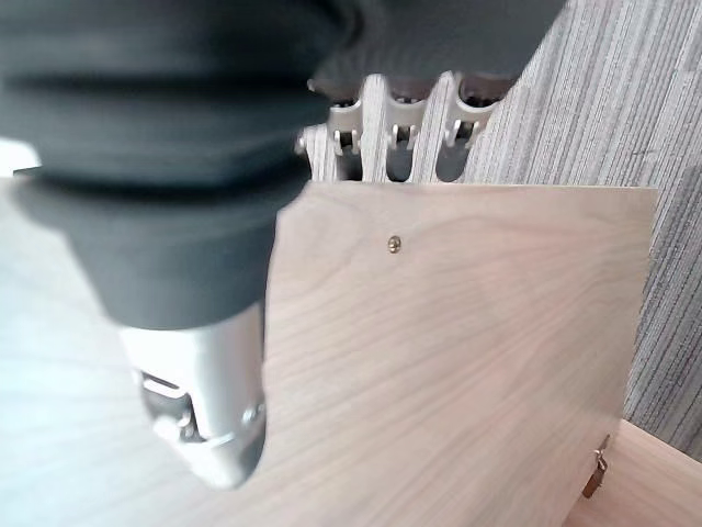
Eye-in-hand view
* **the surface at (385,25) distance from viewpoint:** 6.7 centimeters
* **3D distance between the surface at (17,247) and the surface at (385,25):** 8.0 centimeters
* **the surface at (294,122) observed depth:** 6.1 centimeters
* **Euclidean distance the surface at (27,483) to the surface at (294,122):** 8.9 centimeters
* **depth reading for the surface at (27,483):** 7.0 centimeters
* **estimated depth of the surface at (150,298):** 6.4 centimeters
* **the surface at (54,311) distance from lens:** 6.6 centimeters
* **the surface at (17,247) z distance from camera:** 6.3 centimeters
